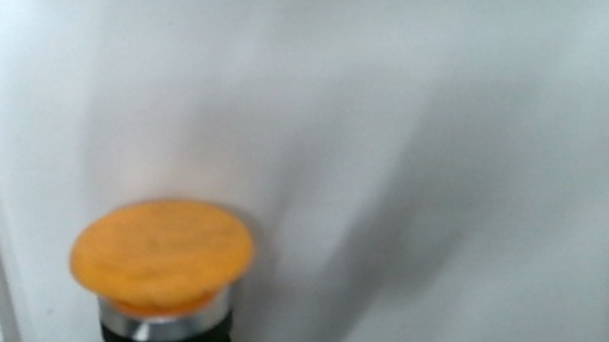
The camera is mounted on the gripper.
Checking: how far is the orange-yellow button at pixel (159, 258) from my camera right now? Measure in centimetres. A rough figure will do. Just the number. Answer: 13
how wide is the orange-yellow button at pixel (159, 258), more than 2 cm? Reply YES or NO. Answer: YES
